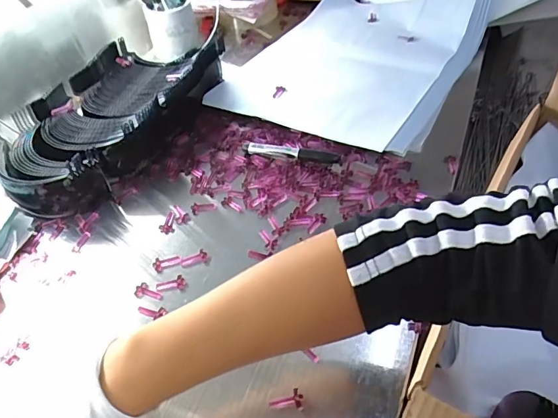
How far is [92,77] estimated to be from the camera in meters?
0.684

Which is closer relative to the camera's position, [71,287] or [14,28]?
[71,287]

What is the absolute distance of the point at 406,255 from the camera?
0.260 m

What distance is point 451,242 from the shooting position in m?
0.253

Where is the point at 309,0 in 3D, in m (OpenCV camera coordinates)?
(0.069, -0.474, 1.003)

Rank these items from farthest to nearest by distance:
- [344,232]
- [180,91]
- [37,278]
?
[180,91]
[37,278]
[344,232]

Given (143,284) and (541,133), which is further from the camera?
(541,133)

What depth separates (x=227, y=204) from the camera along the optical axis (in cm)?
55.4

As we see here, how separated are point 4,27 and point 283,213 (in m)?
0.464

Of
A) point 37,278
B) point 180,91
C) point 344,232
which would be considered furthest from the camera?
point 180,91

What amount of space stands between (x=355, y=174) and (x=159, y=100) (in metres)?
0.281

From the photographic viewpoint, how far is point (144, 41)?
851 millimetres

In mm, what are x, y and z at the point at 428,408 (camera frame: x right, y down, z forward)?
(107, 143, 316)

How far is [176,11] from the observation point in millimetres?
783

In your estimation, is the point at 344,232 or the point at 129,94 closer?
the point at 344,232

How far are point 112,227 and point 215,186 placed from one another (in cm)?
15.5

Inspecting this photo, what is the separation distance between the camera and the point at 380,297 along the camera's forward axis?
0.898ft

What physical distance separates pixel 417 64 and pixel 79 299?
23.57 inches

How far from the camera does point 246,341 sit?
27.9 centimetres

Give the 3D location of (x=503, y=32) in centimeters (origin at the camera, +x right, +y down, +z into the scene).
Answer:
(48.3, -38.0, 95.2)

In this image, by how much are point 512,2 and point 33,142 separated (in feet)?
2.643

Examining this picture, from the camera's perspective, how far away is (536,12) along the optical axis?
820 millimetres

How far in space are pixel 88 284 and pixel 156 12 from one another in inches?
20.76
